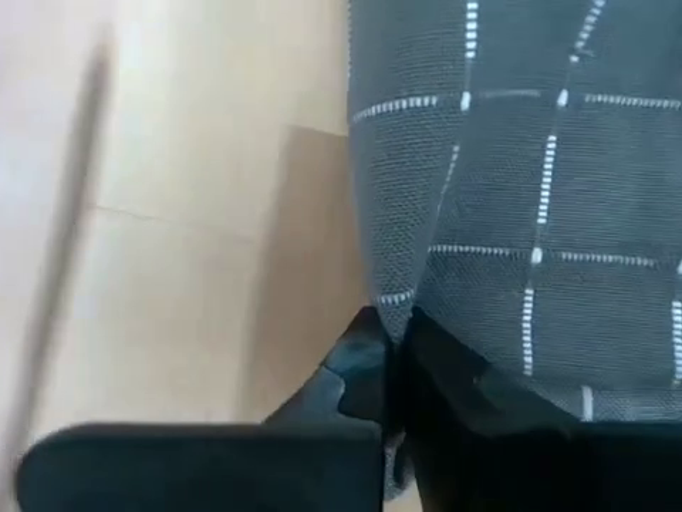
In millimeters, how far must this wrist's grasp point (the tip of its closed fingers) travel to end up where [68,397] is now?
77

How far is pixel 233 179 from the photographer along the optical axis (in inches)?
4.10

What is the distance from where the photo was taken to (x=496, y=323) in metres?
0.105

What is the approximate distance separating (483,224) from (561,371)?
0.039 meters

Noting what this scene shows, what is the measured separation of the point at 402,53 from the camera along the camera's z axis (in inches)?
3.83

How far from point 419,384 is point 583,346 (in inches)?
1.91

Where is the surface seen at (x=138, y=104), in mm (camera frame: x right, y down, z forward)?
(-45, -34, 103)

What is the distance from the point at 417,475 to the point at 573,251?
61mm

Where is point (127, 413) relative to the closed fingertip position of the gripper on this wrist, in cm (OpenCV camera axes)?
(-6.2, 1.9, 0.1)

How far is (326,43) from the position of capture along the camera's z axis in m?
0.101

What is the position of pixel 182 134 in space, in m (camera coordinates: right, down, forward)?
(-0.035, -0.027, 0.103)

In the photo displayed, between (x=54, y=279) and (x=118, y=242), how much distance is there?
17 millimetres

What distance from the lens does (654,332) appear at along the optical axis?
0.107m

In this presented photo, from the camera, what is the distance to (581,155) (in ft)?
0.341

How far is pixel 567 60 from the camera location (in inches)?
4.04

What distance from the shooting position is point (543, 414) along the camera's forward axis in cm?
6.2

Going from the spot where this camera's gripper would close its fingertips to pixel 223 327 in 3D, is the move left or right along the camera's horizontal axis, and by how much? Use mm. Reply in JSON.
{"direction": "left", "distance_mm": 38}

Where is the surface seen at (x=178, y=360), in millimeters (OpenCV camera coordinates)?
(-38, 24, 108)

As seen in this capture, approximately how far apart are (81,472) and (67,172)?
0.089 metres

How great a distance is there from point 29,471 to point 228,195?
3.00 inches

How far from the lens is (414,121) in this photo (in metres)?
0.096
